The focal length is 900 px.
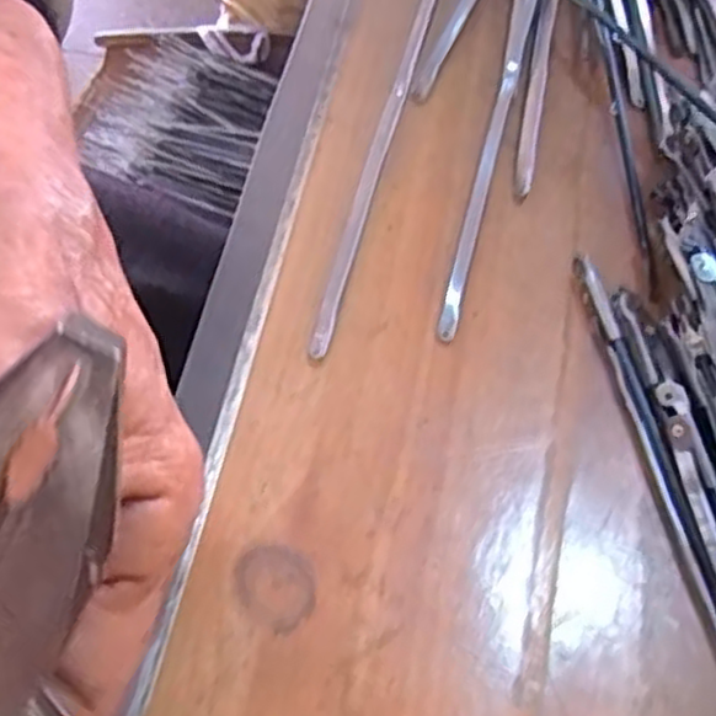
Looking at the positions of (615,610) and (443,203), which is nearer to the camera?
(615,610)

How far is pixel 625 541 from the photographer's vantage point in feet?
0.701

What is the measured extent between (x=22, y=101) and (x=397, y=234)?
0.112m

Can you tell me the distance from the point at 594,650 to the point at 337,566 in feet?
0.204

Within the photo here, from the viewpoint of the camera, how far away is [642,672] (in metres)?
0.200

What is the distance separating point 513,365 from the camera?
0.238 meters

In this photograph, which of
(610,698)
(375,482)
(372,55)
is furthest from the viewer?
(372,55)

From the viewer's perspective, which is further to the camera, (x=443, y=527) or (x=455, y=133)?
(x=455, y=133)

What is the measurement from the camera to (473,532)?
0.216 meters

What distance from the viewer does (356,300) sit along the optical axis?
0.249 m

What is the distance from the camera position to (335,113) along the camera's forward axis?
0.287m

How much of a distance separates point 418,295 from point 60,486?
0.564 ft

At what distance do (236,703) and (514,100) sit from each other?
0.190 m

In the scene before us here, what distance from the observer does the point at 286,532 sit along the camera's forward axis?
219 mm

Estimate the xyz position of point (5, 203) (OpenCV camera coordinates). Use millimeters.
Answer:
(-63, -28, 163)

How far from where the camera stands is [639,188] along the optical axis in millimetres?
262

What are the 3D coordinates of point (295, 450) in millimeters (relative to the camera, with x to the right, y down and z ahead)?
(-16, 23, 226)

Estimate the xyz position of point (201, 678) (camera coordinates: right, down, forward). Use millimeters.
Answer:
(-35, 72, 205)

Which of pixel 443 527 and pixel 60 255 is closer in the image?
pixel 60 255

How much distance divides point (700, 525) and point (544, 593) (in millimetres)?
40

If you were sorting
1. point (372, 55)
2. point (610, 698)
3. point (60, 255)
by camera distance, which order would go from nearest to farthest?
point (60, 255), point (610, 698), point (372, 55)

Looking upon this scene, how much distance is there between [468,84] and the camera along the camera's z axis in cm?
28.2

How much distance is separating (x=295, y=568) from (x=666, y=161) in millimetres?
161
